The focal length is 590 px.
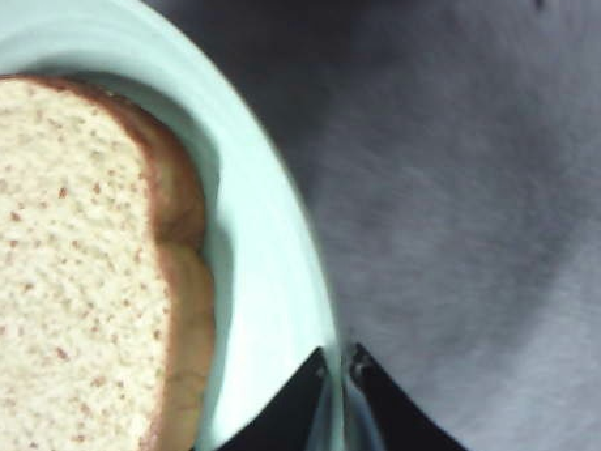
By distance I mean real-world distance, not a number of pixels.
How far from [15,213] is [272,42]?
4.30 inches

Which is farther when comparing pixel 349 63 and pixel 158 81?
pixel 349 63

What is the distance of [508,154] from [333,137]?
0.063 meters

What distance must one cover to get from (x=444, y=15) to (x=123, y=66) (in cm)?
10.5

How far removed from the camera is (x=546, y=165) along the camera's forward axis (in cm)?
18.6

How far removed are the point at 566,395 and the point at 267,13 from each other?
6.82 inches

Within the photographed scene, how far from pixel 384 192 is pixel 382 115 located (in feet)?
0.090

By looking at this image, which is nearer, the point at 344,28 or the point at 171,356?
the point at 171,356

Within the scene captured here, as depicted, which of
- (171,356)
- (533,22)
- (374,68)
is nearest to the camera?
(171,356)

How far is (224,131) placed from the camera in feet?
0.540

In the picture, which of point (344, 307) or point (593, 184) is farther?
point (344, 307)

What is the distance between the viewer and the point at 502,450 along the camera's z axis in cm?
19.6

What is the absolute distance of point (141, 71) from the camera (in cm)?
17.2

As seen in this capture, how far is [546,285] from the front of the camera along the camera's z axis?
0.187 metres

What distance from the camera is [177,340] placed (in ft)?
0.532

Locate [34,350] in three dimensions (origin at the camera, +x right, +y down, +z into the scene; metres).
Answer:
(-0.079, 0.038, 0.181)

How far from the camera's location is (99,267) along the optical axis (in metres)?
0.168

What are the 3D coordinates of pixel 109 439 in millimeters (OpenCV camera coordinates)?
(-54, 60, 168)

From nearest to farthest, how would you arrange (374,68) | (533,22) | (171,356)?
(171,356) < (533,22) < (374,68)

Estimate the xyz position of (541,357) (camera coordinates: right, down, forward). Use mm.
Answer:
(79, 44, 189)

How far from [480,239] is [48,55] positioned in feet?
0.480

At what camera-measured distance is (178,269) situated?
0.534ft

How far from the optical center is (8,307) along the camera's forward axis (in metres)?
0.184
